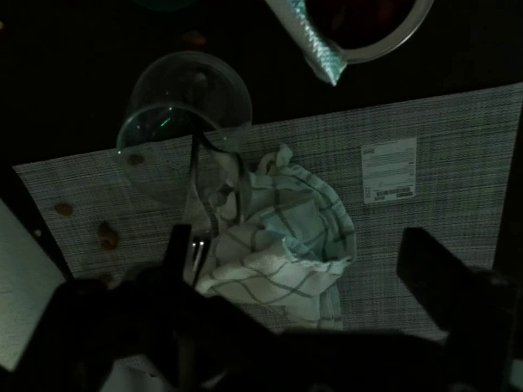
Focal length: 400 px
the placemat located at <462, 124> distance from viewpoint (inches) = 12.7
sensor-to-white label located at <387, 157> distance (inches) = 13.6
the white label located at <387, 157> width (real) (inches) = 1.8
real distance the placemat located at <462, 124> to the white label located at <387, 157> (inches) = 2.4
